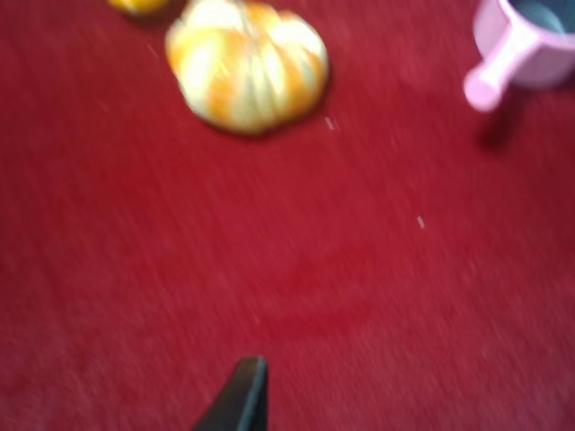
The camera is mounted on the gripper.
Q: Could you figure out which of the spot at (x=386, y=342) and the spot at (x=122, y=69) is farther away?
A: the spot at (x=122, y=69)
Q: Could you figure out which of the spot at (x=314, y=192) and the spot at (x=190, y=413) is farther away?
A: the spot at (x=314, y=192)
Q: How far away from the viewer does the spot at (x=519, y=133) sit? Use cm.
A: 38.7cm
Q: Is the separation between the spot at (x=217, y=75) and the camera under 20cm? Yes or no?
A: no
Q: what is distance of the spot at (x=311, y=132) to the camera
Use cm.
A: 37.9cm
